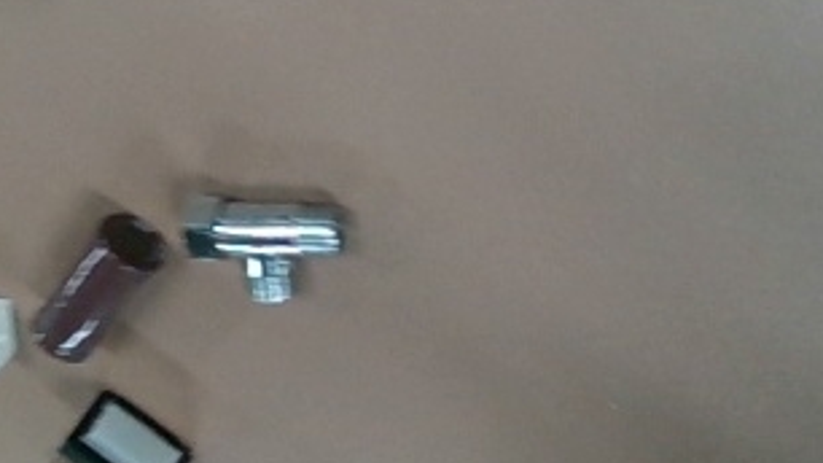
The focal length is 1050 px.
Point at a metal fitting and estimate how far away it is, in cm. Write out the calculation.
Pixel: (264, 232)
Opposite edges: (186, 244), (320, 255)
Size in the image = sqrt((320 - 186)^2 + (255 - 244)^2) = 134 px
True size ≈ 5.1 cm
Distance = focal length * true size / size in the image = 1050 * 5.1 / 134 = 40.0 cm
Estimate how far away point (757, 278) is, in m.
0.37
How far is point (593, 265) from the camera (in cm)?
38.1
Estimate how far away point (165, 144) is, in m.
0.40
